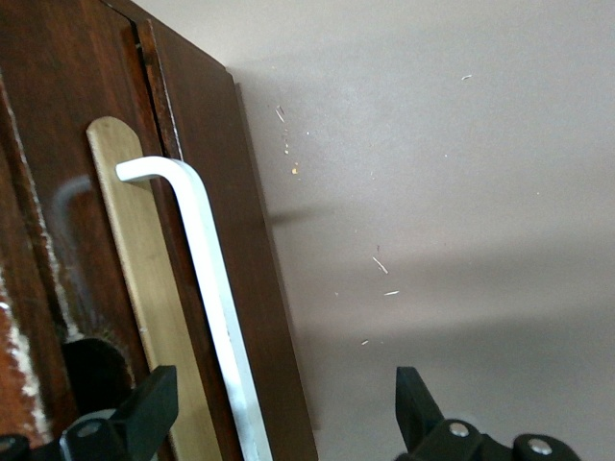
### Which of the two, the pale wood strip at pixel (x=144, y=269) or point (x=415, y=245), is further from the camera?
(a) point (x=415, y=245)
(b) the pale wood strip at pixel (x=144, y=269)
a

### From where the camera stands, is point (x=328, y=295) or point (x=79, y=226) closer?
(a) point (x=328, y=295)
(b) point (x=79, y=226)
b

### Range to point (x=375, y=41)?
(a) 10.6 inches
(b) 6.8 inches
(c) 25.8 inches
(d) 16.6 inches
a

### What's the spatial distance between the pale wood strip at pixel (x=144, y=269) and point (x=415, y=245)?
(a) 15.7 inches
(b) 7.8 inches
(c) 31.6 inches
b

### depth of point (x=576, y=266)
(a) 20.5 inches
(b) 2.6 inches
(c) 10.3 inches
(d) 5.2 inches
c

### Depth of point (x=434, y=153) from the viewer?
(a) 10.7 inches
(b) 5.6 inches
a

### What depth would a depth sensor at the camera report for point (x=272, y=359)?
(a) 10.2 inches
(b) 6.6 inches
a

